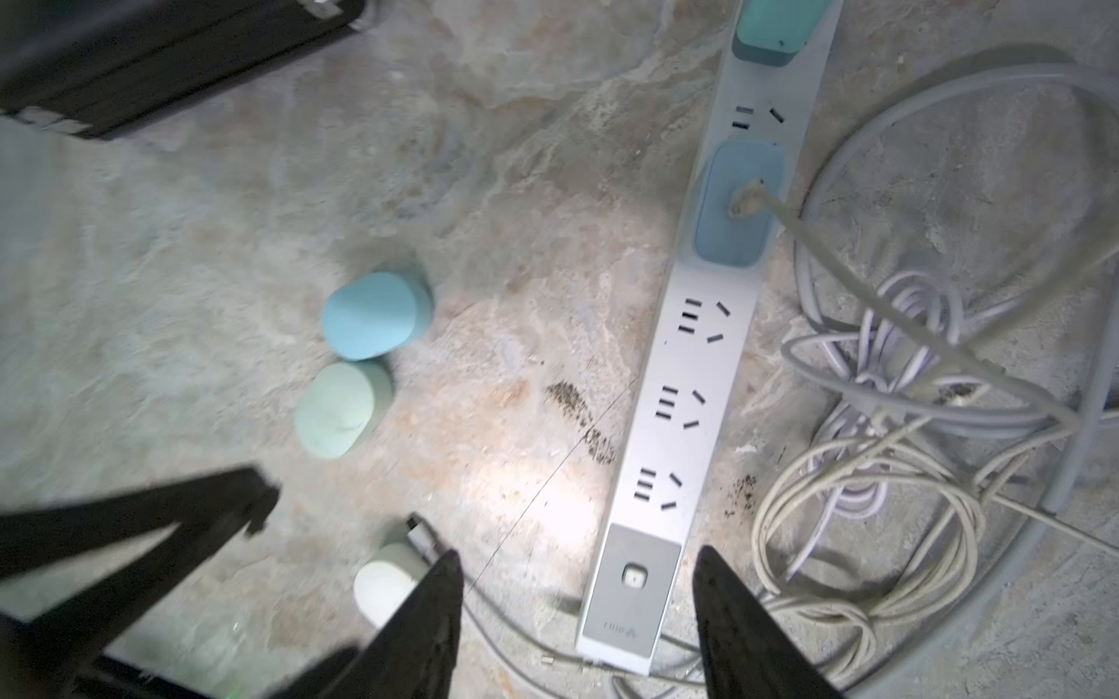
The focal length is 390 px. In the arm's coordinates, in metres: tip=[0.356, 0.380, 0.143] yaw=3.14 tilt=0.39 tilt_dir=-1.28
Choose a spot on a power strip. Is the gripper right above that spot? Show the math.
Power strip: pixel (763, 100)
Spot straight below the gripper: (599, 417)
Offset right in the image ≈ 0.073 m
Offset up in the image ≈ 0.147 m
Image right, in the arm's axes = (cos(yaw), sin(yaw)) = (cos(3.14), sin(3.14)) = (-1.000, 0.002)
Image up, in the arm's axes = (-sin(yaw), cos(yaw)) = (-0.002, -1.000)
Move = offset right × image right + offset up × image up = 0.073 × (-1.000, 0.002) + 0.147 × (-0.002, -1.000) = (-0.073, -0.147) m
New position = tip + move = (0.356, 0.380) + (-0.073, -0.147) = (0.283, 0.233) m
Length of the move = √((-0.073)² + (-0.147)²) = 0.164 m
Lined up (within 0.02 m)? 0.164 ≥ 0.02, so no
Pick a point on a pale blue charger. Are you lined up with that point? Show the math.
Pale blue charger: pixel (379, 311)
Spot straight below the gripper: (599, 417)
Offset right in the image ≈ -0.121 m
Offset up in the image ≈ 0.057 m
Image right, in the arm's axes = (cos(yaw), sin(yaw)) = (cos(3.14), sin(3.14)) = (-1.000, 0.002)
Image up, in the arm's axes = (-sin(yaw), cos(yaw)) = (-0.002, -1.000)
Move = offset right × image right + offset up × image up = -0.121 × (-1.000, 0.002) + 0.057 × (-0.002, -1.000) = (0.121, -0.057) m
New position = tip + move = (0.356, 0.380) + (0.121, -0.057) = (0.477, 0.323) m
Length of the move = √(0.121² + (-0.057)²) = 0.134 m
Lined up (within 0.02 m)? 0.134 ≥ 0.02, so no
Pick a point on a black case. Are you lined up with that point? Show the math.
Black case: pixel (102, 64)
Spot straight below the gripper: (599, 417)
Offset right in the image ≈ -0.253 m
Offset up in the image ≈ 0.173 m
Image right, in the arm's axes = (cos(yaw), sin(yaw)) = (cos(3.14), sin(3.14)) = (-1.000, 0.002)
Image up, in the arm's axes = (-sin(yaw), cos(yaw)) = (-0.002, -1.000)
Move = offset right × image right + offset up × image up = -0.253 × (-1.000, 0.002) + 0.173 × (-0.002, -1.000) = (0.253, -0.174) m
New position = tip + move = (0.356, 0.380) + (0.253, -0.174) = (0.609, 0.206) m
Length of the move = √(0.253² + (-0.174)²) = 0.307 m
Lined up (within 0.02 m)? 0.307 ≥ 0.02, so no
